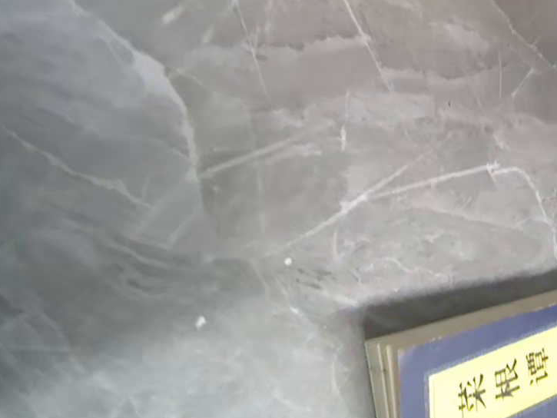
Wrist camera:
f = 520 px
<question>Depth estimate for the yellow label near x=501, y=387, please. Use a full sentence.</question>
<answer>The yellow label near x=501, y=387 has a depth from the camera of 22.7 cm.</answer>
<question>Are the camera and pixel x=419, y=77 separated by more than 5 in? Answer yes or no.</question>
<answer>Yes</answer>
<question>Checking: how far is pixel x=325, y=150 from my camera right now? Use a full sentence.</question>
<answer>From where the picture was taken, pixel x=325, y=150 is about 24.4 cm away.</answer>
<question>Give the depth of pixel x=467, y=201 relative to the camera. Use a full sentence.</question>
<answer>The camera sees pixel x=467, y=201 at a depth of 26.1 cm.</answer>
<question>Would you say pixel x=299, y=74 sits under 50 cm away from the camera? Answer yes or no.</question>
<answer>Yes</answer>
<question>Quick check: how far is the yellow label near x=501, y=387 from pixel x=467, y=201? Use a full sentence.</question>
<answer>In the real scene, the yellow label near x=501, y=387 and pixel x=467, y=201 are separated by 8.9 cm, point to point.</answer>
